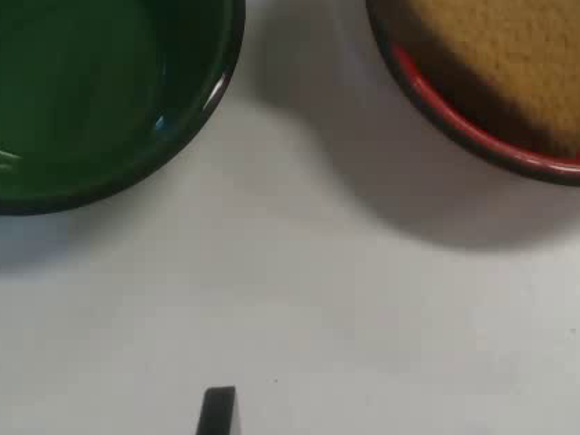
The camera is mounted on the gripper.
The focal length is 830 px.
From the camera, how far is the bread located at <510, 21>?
approximately 12.1 in
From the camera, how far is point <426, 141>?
approximately 13.9 in
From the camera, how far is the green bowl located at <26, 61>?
approximately 13.9 in
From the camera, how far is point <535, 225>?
approximately 13.6 in
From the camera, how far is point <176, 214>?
approximately 13.5 in
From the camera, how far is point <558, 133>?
approximately 12.5 in
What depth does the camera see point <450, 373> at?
approximately 13.0 in
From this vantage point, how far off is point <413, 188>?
approximately 13.7 in
